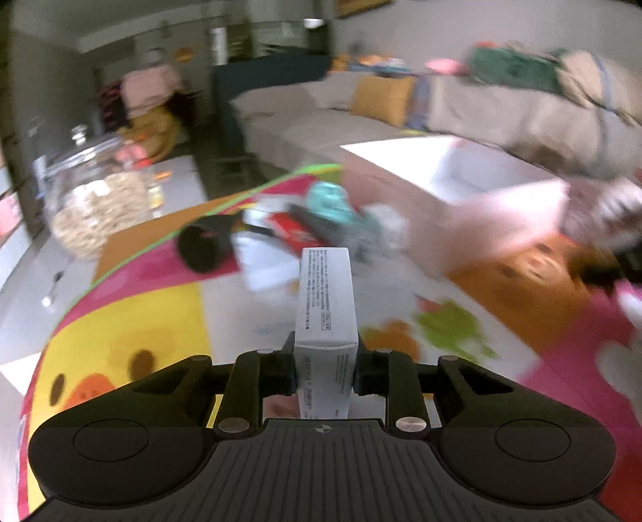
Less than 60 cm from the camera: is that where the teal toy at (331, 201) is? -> yep
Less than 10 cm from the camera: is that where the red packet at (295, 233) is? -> nope
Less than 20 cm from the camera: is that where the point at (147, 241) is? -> nope
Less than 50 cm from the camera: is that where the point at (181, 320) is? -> yep
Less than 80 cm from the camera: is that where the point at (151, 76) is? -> nope
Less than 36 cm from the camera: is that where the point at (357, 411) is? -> yep
